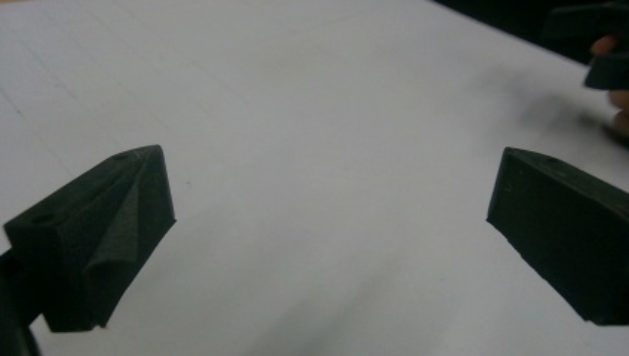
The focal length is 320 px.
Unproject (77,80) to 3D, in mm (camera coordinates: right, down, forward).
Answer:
(-168, -69, 226)

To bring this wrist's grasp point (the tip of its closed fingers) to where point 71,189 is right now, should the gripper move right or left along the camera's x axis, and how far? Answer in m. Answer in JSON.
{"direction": "left", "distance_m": 0.052}

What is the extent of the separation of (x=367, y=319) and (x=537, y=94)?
33.6cm

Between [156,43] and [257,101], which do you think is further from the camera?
[156,43]

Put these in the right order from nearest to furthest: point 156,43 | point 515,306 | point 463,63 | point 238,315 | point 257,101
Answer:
point 238,315 < point 515,306 < point 257,101 < point 156,43 < point 463,63

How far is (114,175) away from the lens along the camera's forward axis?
0.220ft

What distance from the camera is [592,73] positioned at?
0.221m

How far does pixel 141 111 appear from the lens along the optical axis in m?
0.217

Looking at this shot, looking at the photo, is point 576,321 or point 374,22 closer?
point 576,321

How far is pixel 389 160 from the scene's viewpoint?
0.753 ft

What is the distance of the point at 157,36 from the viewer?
286 millimetres

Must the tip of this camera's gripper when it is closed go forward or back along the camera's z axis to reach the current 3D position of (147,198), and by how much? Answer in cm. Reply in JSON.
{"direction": "back", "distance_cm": 3.2}

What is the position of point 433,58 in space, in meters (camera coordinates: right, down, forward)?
(0.134, -0.135, 0.361)

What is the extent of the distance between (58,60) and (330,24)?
0.263 m

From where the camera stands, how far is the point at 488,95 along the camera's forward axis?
12.80 inches

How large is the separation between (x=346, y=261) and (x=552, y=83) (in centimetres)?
36.7

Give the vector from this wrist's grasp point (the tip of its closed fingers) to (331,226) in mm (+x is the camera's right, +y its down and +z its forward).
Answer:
(5, 32, 74)

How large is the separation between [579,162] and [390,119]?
0.551ft

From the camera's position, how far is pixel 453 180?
228 mm

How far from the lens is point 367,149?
23.3 centimetres

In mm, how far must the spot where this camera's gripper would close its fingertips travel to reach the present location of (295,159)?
107

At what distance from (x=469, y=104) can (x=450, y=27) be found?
0.196m

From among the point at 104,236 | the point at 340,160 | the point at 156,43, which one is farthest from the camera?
the point at 156,43

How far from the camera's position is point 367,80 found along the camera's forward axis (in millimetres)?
300

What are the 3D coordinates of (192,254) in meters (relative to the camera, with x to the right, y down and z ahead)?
(-0.060, 0.037, 0.156)

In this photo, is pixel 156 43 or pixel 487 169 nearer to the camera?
pixel 487 169

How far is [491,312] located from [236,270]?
0.430ft
